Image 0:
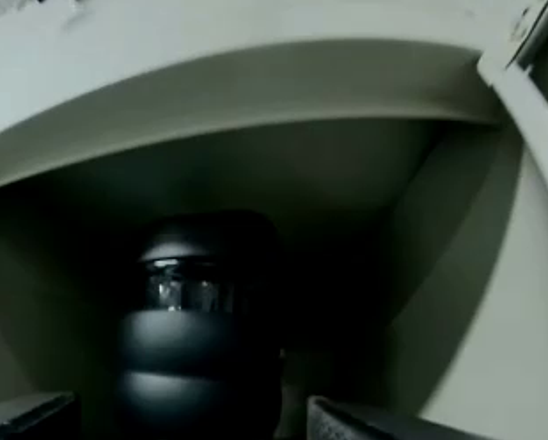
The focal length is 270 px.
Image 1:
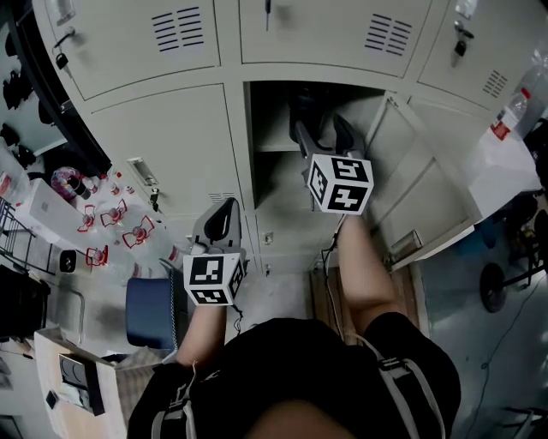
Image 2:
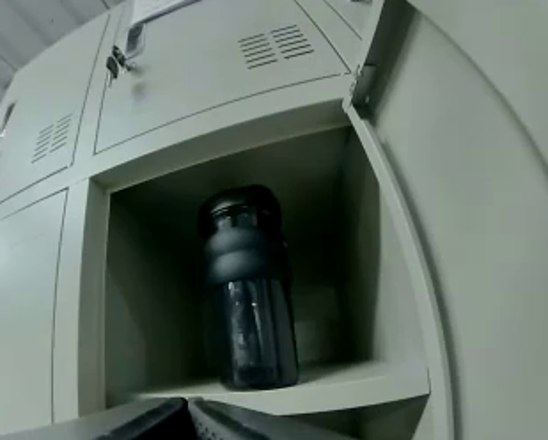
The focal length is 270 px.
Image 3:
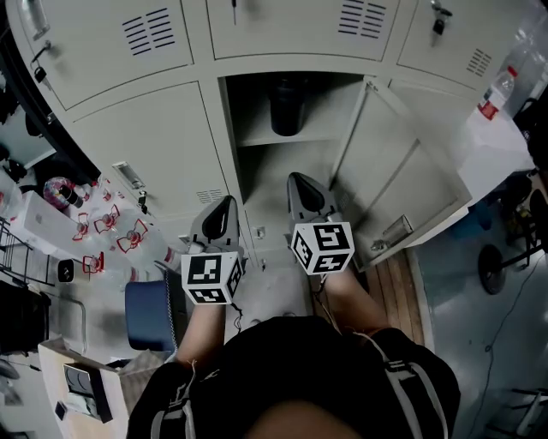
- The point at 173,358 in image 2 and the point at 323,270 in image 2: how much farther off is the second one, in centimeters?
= 29.6
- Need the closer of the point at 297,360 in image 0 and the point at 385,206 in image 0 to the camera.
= point at 385,206 in image 0
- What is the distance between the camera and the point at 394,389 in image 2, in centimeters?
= 18.3
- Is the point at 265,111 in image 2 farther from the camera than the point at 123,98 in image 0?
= yep
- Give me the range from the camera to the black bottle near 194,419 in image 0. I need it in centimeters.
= 8.1
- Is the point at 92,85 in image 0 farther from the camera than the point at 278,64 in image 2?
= nope
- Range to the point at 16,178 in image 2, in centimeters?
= 25.5
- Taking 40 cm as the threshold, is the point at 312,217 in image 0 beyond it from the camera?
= nope
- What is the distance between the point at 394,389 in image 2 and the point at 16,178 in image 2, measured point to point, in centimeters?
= 48.1
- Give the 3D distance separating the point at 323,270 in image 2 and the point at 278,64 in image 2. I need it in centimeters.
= 40.7
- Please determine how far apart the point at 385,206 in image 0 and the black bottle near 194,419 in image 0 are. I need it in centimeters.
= 20.2
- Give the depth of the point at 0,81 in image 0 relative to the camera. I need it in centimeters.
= 11.3
